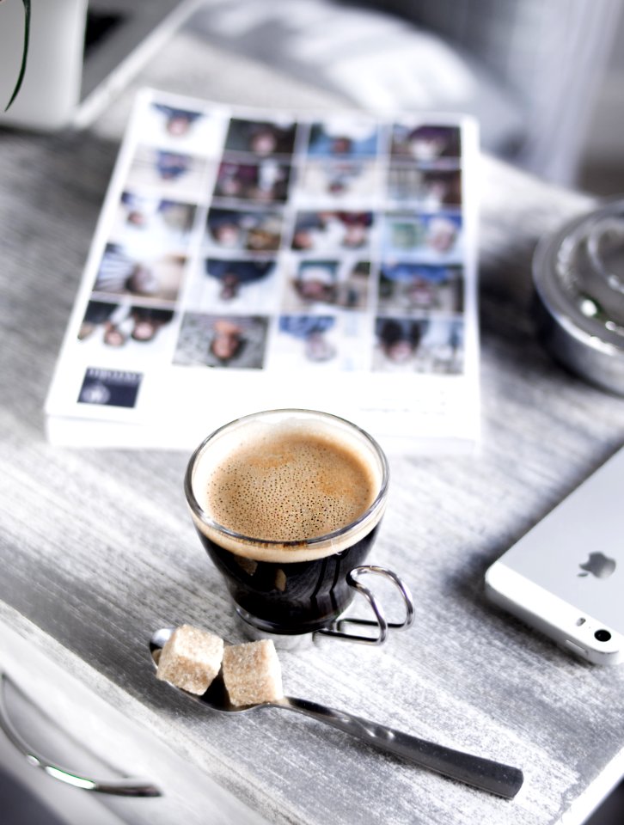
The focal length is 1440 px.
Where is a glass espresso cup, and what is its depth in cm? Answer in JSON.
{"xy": [291, 520], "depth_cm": 47.3}
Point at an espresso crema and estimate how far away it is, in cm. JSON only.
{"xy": [287, 489], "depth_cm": 48.2}
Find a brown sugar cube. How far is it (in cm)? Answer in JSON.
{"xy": [191, 659], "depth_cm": 46.8}
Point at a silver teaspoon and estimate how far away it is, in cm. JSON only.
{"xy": [374, 736], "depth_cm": 46.6}
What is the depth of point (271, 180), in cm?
67.0
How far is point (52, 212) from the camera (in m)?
0.675
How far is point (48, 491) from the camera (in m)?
0.545
